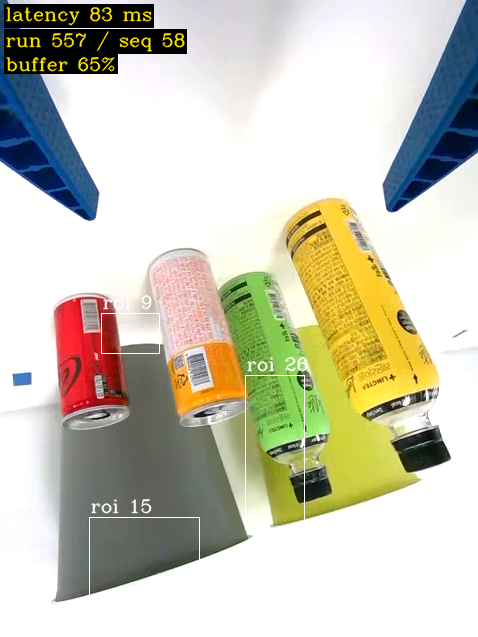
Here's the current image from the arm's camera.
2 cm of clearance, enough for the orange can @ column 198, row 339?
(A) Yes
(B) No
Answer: B
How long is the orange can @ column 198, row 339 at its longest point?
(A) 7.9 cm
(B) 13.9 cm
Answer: B
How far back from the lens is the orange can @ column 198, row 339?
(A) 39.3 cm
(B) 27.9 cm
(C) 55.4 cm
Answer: B
